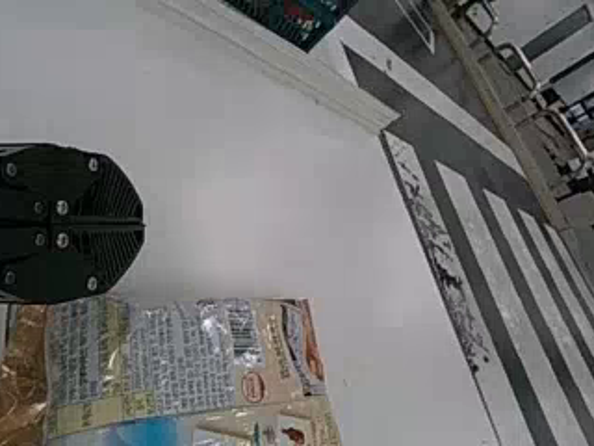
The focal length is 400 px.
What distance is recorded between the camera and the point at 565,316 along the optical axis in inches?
155.07

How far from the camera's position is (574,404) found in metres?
3.007

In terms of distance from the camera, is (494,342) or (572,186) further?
(572,186)

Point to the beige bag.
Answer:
[175, 363]

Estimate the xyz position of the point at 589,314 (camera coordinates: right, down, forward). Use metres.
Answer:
(3.205, 1.013, 4.655)

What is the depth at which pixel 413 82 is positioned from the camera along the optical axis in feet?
13.421

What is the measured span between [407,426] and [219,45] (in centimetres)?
43.5

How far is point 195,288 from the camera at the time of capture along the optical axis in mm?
285

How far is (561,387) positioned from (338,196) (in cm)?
330.5

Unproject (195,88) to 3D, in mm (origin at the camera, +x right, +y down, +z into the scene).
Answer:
(-100, -133, 391)

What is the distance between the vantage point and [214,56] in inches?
17.25

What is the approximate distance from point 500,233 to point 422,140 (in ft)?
3.737

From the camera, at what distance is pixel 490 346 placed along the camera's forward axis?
2468 mm

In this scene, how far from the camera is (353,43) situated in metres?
3.346

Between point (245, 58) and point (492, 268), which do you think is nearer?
point (245, 58)

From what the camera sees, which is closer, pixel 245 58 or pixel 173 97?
pixel 173 97

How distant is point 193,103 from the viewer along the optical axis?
1.245ft

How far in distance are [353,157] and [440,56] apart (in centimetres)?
608.5
